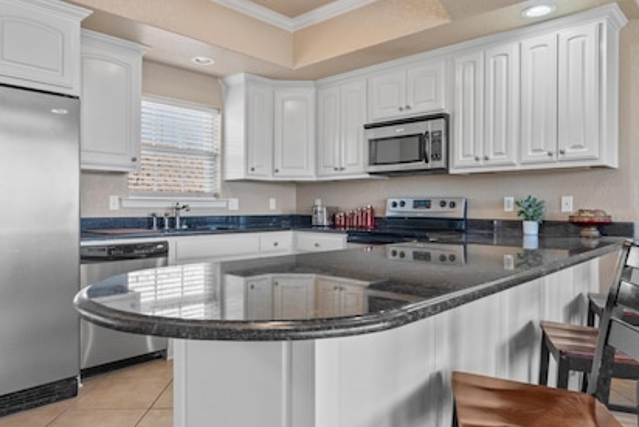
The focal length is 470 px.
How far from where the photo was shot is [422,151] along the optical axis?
12.3 ft

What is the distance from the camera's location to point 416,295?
992mm

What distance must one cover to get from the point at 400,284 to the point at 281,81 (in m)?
3.90

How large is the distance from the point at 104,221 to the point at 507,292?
10.5 ft

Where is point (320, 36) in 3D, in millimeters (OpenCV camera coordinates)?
(10, -1540, 4051)

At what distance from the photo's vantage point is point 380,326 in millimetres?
828

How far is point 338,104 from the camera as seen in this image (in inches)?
177

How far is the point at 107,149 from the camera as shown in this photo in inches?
136

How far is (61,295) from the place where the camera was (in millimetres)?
2846

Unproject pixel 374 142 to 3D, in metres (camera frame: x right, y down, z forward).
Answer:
(0.49, -0.64, 4.14)

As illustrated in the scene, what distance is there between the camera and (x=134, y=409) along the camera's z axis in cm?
268

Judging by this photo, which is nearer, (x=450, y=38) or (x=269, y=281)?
(x=269, y=281)

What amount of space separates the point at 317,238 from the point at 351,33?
178cm

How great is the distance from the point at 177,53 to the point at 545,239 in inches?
124

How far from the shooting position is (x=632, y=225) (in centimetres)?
307

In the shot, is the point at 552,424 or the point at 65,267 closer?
the point at 552,424

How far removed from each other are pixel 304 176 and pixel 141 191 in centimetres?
153

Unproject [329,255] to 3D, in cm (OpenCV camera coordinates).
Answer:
(4, 15, 166)

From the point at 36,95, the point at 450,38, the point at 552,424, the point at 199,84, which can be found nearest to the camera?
the point at 552,424

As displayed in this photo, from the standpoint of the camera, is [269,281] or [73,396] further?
[73,396]

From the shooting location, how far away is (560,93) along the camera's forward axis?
3.09 metres

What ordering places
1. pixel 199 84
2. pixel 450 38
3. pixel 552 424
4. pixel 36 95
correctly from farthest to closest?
pixel 199 84 > pixel 450 38 > pixel 36 95 > pixel 552 424

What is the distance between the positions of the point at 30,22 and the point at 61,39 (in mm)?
176
